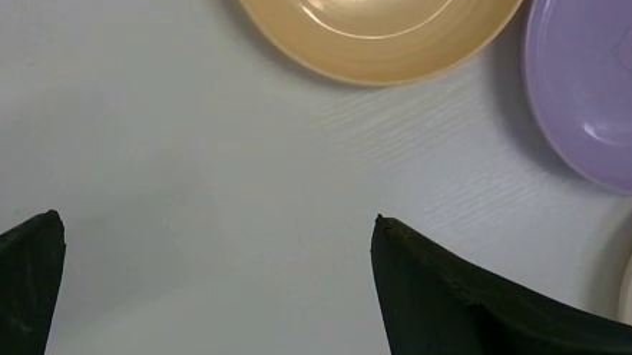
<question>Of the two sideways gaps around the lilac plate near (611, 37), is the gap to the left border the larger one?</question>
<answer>Yes</answer>
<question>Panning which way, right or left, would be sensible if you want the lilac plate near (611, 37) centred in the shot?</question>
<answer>Right</answer>
